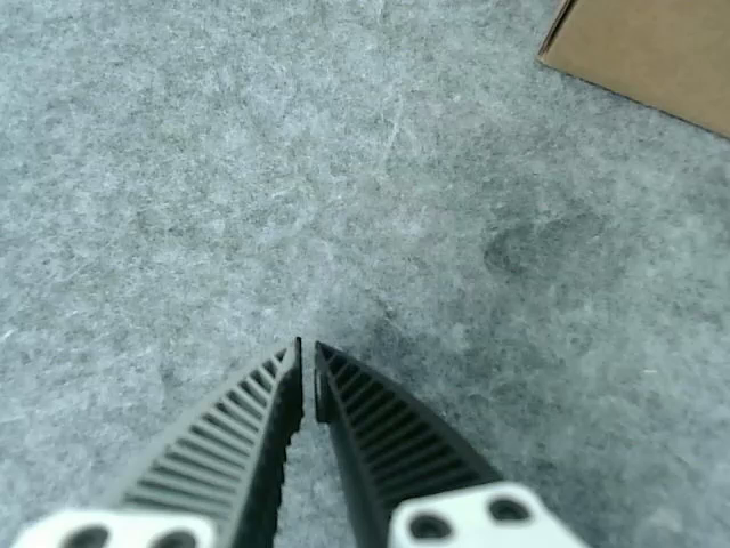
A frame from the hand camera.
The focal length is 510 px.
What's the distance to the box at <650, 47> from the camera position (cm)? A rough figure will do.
About 17 centimeters
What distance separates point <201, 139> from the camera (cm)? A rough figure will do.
About 20 centimeters
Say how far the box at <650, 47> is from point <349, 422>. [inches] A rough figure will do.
About 6 inches
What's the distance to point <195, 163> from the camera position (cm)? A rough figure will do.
About 19 centimeters
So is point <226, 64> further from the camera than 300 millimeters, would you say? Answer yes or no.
No
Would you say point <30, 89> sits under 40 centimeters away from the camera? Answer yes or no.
Yes
